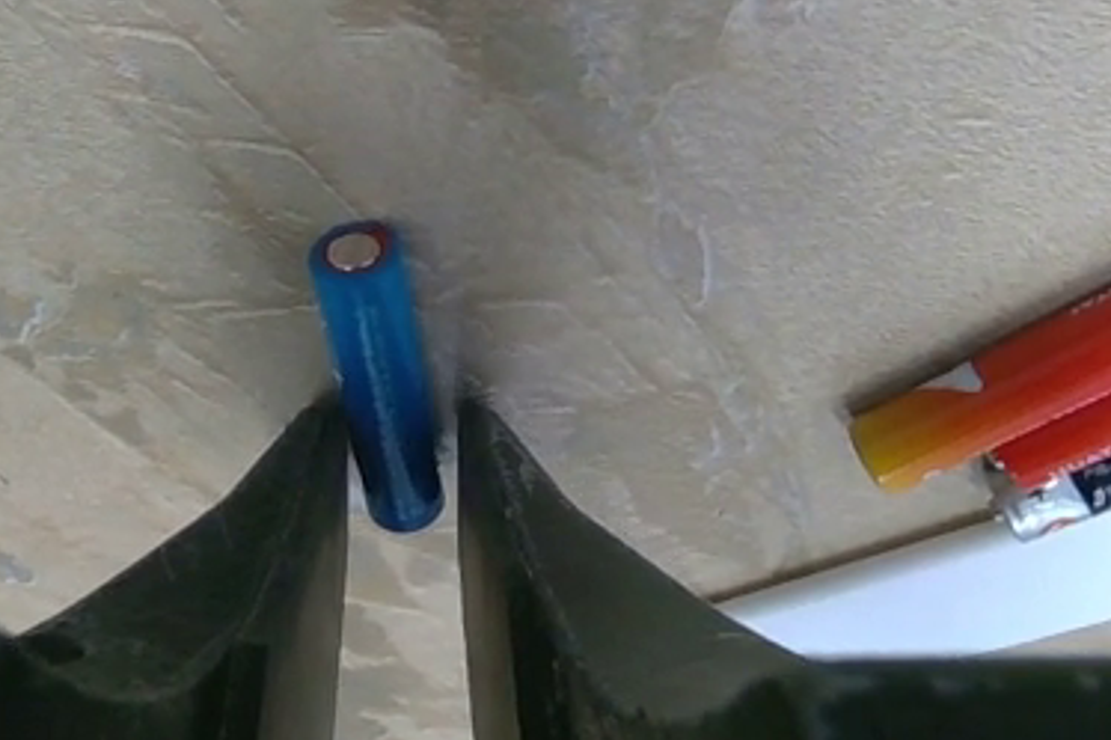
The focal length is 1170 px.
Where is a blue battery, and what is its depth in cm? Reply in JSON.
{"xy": [378, 352], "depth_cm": 13.0}
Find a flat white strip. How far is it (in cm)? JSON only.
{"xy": [1041, 575], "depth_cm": 16.2}
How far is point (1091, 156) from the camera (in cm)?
12.1
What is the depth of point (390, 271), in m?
0.12
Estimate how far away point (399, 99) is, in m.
0.12
